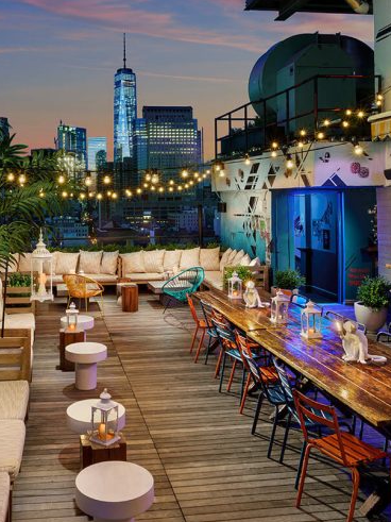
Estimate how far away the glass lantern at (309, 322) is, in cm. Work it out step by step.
Edge pixels: (310, 300), (311, 338)
Real size ~ 36.5 cm
Apparent size = sqrt((311 - 310)**2 + (338 - 300)**2) = 38 px
Focal length ~ 560 px
Depth = focal length * real size / apparent size = 560 * 36.5 / 38 = 537.9 cm
